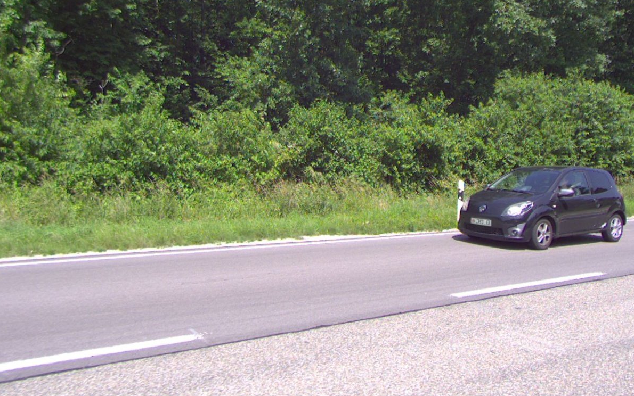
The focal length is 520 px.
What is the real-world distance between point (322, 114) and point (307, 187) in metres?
3.79

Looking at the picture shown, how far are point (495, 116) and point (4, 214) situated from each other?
59.2 feet

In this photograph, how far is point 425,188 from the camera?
18.6 metres

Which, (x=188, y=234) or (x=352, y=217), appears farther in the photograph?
(x=352, y=217)

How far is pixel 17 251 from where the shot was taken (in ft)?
25.1

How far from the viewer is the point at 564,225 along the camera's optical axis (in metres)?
9.94

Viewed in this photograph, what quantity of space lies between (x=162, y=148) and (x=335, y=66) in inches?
459

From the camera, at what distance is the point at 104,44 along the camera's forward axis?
23.3m

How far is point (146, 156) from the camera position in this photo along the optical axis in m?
12.8

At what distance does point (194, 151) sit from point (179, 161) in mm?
837

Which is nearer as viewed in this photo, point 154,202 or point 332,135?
point 154,202

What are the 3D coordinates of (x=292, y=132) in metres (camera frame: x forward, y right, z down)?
(16.14, -0.77, -1.96)

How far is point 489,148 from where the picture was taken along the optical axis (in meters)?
19.9

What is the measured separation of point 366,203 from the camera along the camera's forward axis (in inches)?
550

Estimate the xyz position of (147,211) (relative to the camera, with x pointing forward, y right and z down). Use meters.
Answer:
(10.80, -3.54, 0.27)

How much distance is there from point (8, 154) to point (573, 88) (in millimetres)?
22282

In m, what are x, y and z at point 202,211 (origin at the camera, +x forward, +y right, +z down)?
(11.61, -2.57, 0.28)

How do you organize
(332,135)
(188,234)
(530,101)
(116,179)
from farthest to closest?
(530,101) > (332,135) > (116,179) > (188,234)

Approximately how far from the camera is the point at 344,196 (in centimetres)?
1337

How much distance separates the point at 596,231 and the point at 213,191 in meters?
9.00

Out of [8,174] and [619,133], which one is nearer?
[8,174]

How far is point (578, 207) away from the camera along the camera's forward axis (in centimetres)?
1038

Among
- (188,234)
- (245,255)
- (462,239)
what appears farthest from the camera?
(462,239)
